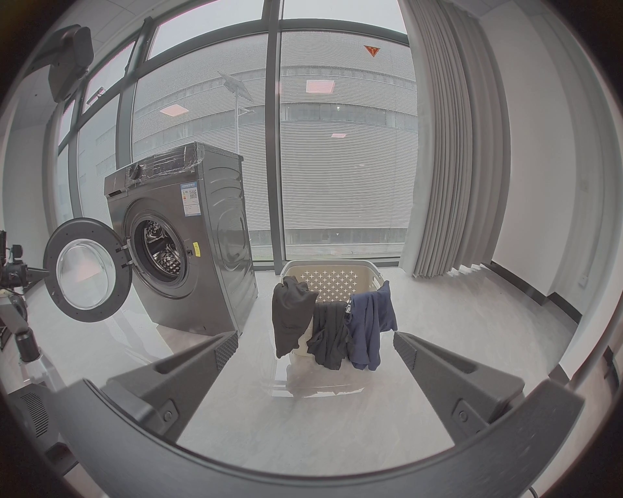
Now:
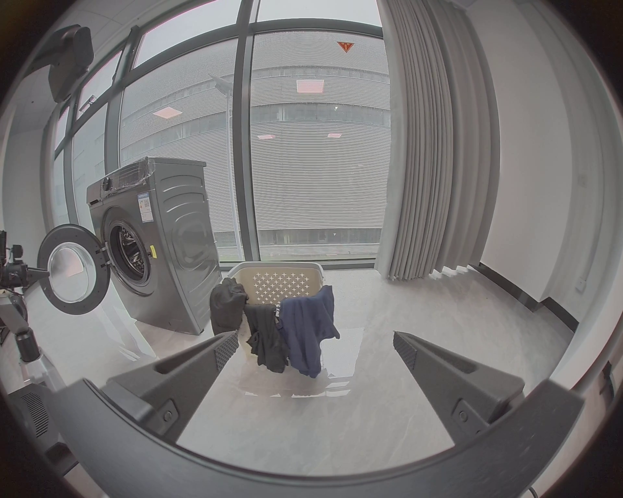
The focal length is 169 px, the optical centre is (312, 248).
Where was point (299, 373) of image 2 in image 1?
[355, 369]
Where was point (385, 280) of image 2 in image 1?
[411, 277]
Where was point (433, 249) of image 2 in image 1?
[453, 248]
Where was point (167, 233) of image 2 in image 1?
[213, 229]
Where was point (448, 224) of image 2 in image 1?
[466, 225]
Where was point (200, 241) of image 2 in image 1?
[239, 239]
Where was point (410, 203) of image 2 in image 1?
[436, 204]
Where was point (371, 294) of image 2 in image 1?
[400, 291]
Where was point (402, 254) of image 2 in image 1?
[426, 252]
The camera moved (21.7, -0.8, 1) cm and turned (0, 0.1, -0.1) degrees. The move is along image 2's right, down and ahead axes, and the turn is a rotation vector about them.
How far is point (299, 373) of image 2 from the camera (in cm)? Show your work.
Same point in image 1: (355, 369)
Lens distortion: too large to triangulate
Estimated depth ≈ 57.4 cm
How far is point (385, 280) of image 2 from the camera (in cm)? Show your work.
Same point in image 1: (411, 277)
Lens distortion: too large to triangulate
Estimated depth ≈ 120.1 cm
